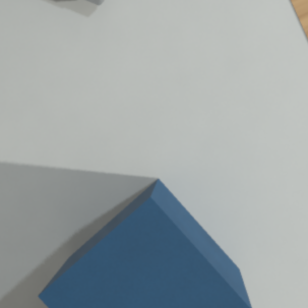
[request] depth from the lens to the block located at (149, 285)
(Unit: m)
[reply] ~0.177 meters.
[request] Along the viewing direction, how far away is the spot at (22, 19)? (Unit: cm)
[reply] ~22.0 centimeters.
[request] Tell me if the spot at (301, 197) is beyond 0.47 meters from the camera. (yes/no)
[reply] No.
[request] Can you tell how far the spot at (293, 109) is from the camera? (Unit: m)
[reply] ~0.217 meters.
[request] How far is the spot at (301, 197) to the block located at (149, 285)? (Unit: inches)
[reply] ~3.0 inches.
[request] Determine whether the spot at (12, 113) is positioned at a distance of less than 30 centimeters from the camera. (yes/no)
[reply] Yes.
